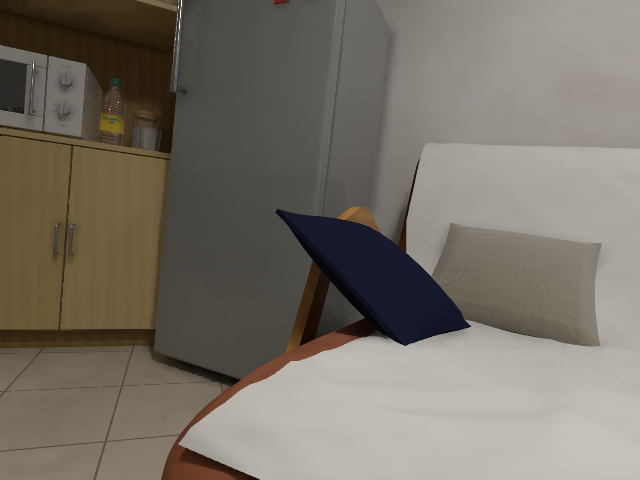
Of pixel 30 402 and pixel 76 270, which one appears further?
pixel 76 270

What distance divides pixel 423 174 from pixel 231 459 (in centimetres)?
106.7

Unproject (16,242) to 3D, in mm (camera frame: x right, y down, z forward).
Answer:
(-1003, 8, 1276)

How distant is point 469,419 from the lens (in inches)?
12.66

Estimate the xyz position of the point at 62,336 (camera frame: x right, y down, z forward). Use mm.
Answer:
(-929, 348, 1393)

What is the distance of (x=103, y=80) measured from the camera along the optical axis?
168.9 cm

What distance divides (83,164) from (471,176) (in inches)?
50.30

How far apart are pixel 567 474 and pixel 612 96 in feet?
4.550

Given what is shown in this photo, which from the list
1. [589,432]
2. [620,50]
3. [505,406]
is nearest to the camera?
[589,432]

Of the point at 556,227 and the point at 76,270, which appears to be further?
the point at 76,270

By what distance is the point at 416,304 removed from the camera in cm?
59.0

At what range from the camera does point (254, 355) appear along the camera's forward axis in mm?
1172

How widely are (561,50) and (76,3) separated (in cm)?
172.6

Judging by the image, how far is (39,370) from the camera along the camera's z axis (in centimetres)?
119.9

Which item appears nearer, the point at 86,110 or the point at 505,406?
the point at 505,406

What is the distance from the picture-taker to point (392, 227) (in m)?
1.528

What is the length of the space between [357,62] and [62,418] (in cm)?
129.6

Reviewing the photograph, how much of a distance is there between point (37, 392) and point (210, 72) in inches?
41.77

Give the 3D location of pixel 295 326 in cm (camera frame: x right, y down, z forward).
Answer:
(-4.5, 15.9, 70.8)

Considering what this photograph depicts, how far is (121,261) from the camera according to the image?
4.576ft

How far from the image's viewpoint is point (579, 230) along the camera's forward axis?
3.275 ft

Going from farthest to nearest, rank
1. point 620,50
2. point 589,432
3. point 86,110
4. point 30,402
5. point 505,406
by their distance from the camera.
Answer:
point 86,110 → point 620,50 → point 30,402 → point 505,406 → point 589,432

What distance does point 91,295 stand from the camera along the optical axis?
1.370m
